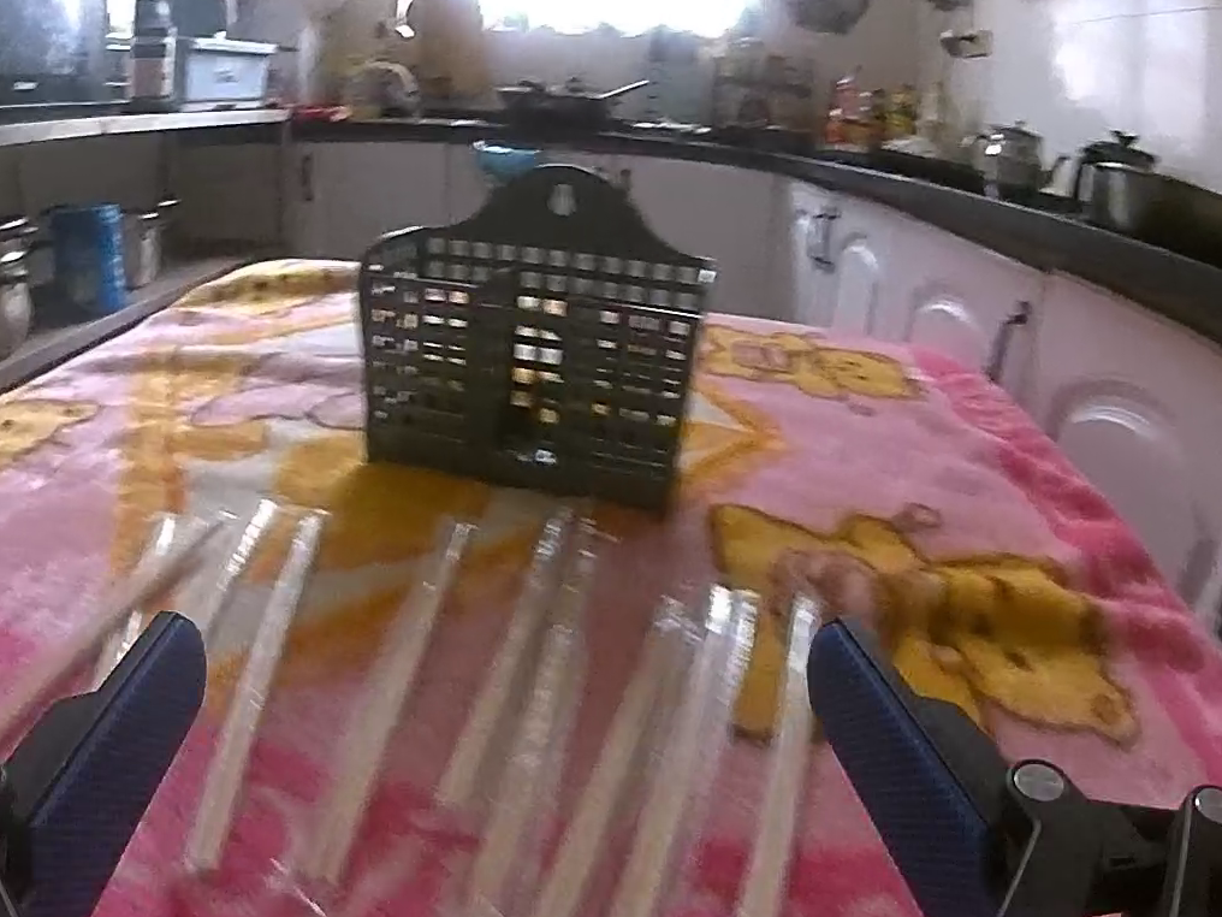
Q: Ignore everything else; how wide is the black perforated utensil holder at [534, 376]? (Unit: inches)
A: 6.9 inches
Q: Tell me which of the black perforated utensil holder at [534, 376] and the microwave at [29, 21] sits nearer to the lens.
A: the black perforated utensil holder
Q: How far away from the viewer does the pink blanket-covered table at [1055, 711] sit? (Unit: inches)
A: 8.8 inches
